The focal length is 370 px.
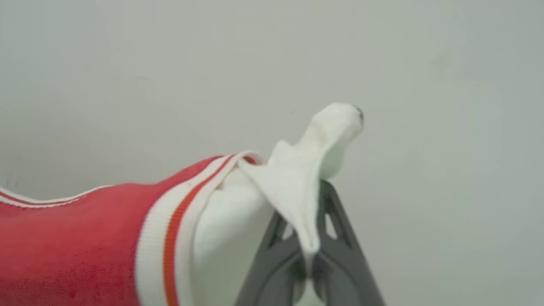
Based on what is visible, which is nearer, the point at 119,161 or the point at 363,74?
the point at 363,74

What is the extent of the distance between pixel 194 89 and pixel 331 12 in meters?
0.143

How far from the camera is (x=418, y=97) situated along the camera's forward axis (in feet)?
1.045

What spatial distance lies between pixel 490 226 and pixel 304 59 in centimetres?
23.9

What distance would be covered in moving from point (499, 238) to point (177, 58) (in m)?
0.355

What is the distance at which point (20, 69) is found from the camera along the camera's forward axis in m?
0.388

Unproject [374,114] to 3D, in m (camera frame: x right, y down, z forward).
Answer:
(0.093, -0.036, 0.330)

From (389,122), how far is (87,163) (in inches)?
12.20

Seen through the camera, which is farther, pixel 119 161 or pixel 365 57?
pixel 119 161

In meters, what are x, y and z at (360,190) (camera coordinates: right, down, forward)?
(0.086, 0.036, 0.350)

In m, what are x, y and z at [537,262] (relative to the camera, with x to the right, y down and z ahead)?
(0.262, 0.108, 0.333)

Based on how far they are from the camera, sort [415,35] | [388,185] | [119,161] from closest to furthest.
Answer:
1. [415,35]
2. [388,185]
3. [119,161]

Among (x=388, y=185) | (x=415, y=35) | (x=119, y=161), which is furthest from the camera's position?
(x=119, y=161)

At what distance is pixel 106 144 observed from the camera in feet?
1.278

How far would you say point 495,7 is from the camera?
28.8cm

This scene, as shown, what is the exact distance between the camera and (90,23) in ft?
1.243

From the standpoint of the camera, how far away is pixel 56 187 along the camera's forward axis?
41.5 centimetres

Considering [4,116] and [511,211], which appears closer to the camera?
[511,211]

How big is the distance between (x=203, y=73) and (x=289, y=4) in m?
0.100

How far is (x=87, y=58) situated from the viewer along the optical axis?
1.231ft

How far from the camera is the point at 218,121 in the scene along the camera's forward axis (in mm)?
360

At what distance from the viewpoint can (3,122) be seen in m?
0.408

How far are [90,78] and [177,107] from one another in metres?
0.091
